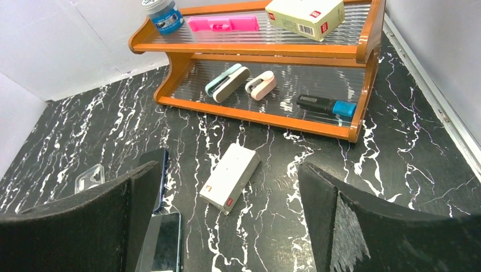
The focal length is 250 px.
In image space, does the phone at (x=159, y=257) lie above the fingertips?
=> No.
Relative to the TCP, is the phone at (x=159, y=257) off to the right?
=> No.
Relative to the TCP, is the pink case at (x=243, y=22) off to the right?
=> Yes.
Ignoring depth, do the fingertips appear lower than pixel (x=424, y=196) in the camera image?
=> No.
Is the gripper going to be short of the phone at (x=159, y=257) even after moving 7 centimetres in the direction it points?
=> No.
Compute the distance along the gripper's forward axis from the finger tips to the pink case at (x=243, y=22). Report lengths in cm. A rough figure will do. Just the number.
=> 35
